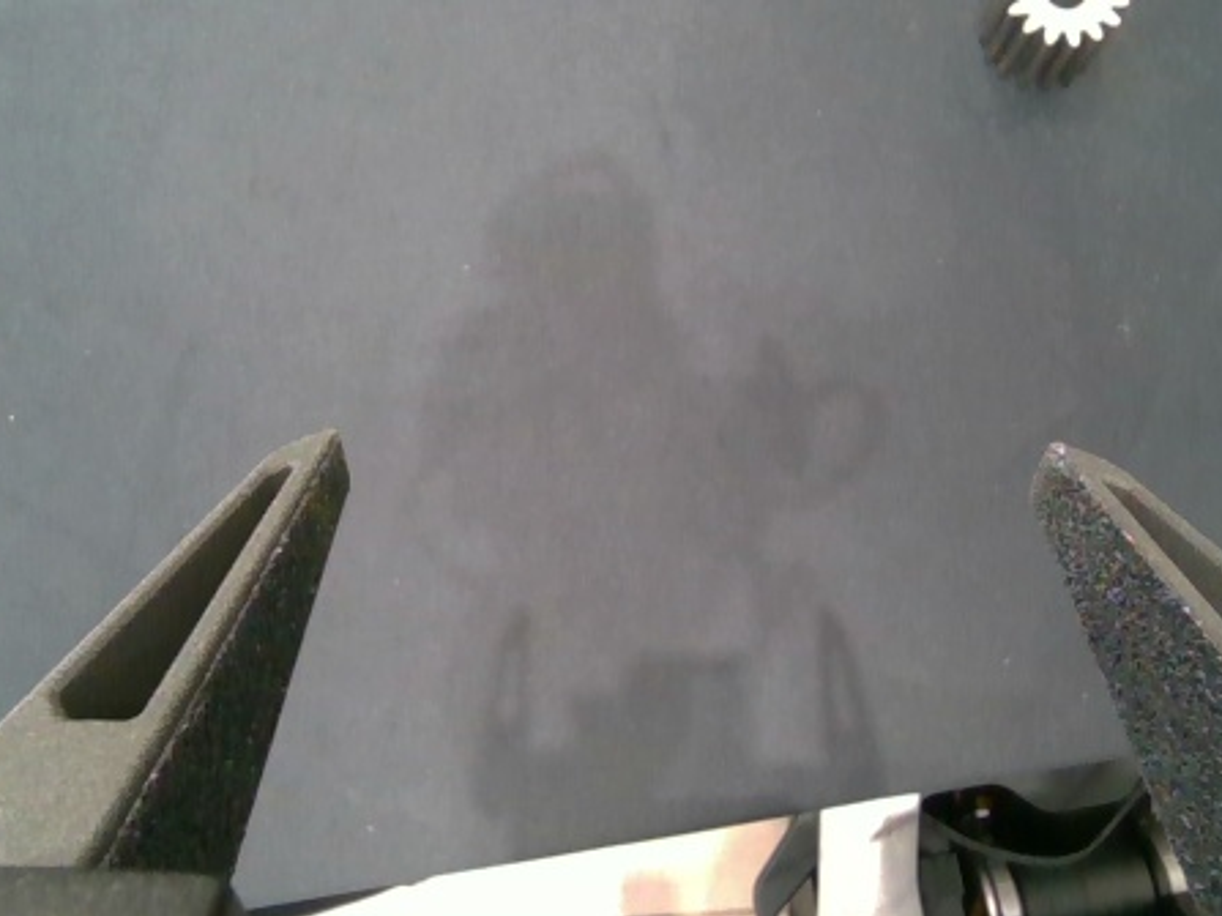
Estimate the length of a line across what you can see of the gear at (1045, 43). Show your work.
Actual size ≈ 4.0 cm
Opposite edges: (982, 43), (1100, 43)
Size in pixels = 1100 − 982 = 118 px
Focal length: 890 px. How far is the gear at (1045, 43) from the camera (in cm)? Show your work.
Distance = focal length × actual size / size in pixels = 890 × 4.0 / 118 = 30.2 cm
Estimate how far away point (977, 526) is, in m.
0.310
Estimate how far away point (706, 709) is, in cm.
30.4
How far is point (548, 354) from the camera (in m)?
0.325
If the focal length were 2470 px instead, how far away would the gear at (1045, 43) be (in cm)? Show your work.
Distance = focal length × actual size / size in pixels = 2470 × 4.0 / 118 = 83.7 cm
